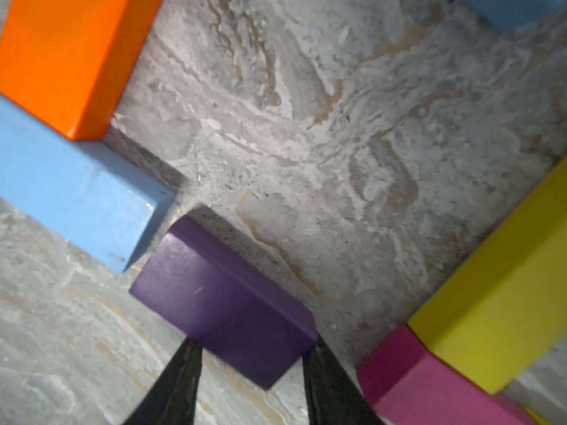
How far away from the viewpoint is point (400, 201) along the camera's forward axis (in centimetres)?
8.8

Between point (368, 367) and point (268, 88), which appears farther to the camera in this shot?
point (368, 367)

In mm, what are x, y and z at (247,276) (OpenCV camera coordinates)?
(-13, 20, 81)

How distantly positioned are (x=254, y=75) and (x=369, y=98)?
0.124ft

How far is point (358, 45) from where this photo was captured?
0.076 metres

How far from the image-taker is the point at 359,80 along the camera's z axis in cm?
7.8

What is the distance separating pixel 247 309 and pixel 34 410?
12.8 cm

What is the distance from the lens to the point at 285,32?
73 mm

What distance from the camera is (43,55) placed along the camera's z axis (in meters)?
0.058

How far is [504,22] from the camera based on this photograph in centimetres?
7.2

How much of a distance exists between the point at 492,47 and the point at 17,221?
0.174 metres

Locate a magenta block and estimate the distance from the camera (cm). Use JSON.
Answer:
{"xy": [414, 383], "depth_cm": 8.7}

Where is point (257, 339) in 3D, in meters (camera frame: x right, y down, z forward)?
(-0.010, 0.040, 0.082)

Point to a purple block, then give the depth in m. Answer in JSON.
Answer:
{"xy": [222, 294], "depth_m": 0.077}

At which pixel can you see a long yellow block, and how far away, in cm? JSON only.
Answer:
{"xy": [521, 294], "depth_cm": 8.1}

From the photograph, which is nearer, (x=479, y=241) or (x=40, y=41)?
(x=40, y=41)

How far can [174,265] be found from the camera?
73 millimetres

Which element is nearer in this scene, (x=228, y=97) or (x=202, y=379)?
(x=228, y=97)

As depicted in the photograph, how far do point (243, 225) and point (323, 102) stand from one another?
4.7 centimetres

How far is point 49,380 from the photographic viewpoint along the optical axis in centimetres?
10.0
